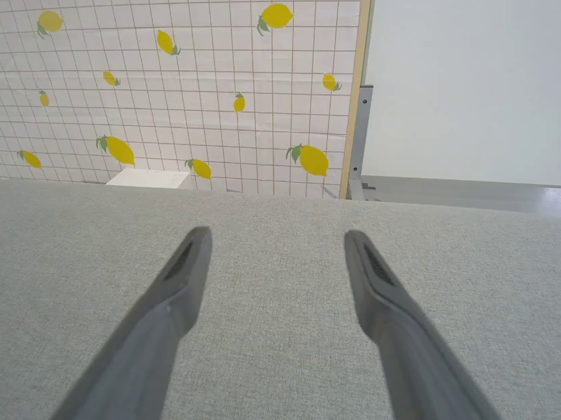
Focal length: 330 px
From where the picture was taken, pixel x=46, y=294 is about 28.4 cm away.
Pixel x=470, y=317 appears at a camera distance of 27.2 cm.
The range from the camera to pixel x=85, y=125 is 96.5 cm.
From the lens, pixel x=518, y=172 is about 106.3 cm away.
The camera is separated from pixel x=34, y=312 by 26.7 cm.
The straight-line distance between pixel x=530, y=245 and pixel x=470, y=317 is 15.9 cm.
